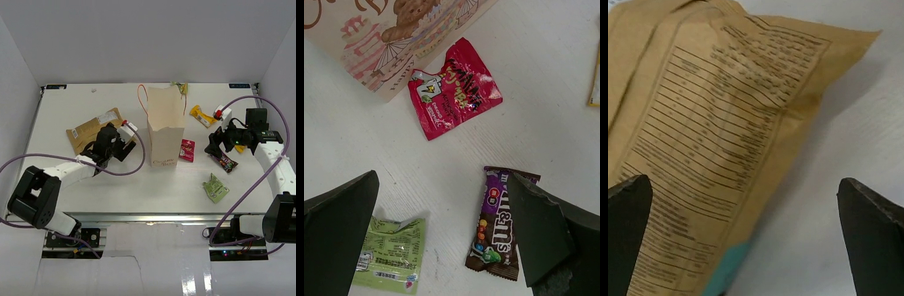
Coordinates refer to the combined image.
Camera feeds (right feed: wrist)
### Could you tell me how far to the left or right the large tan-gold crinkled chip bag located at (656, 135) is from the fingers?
left: 4.5 centimetres

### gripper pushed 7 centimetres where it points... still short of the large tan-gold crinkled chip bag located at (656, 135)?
no

